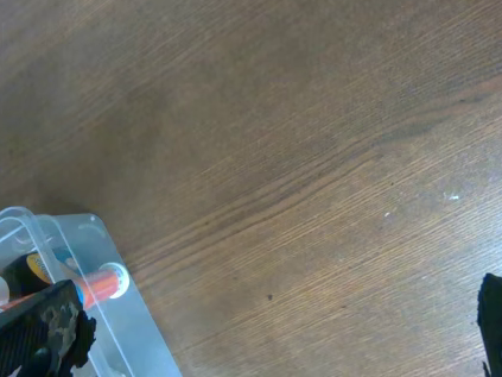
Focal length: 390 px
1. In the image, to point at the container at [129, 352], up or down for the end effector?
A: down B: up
A
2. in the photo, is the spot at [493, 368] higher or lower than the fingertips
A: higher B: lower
B
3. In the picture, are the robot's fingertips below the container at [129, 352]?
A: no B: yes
A
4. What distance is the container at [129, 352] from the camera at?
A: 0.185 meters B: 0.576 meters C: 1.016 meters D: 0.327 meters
D
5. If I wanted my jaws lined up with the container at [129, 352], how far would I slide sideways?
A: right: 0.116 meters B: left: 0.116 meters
B
